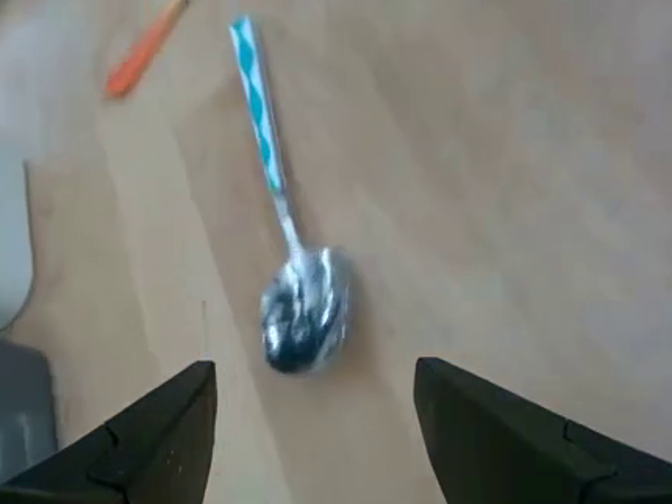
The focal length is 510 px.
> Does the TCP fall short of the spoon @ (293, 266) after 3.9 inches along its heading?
Nope
